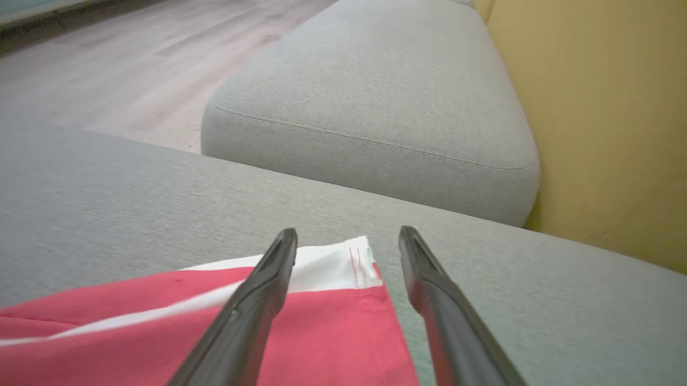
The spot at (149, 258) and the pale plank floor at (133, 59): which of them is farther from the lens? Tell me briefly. The more distant is the pale plank floor at (133, 59).
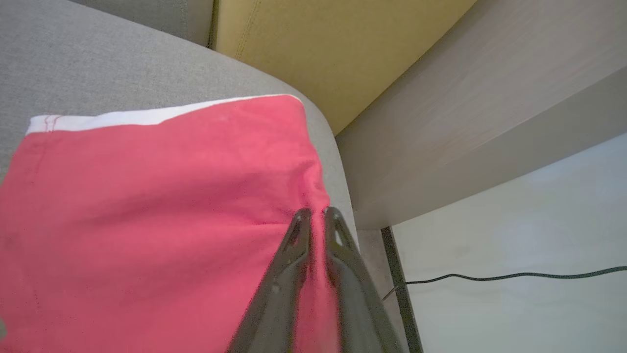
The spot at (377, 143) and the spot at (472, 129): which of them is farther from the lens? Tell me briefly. The more distant is the spot at (377, 143).
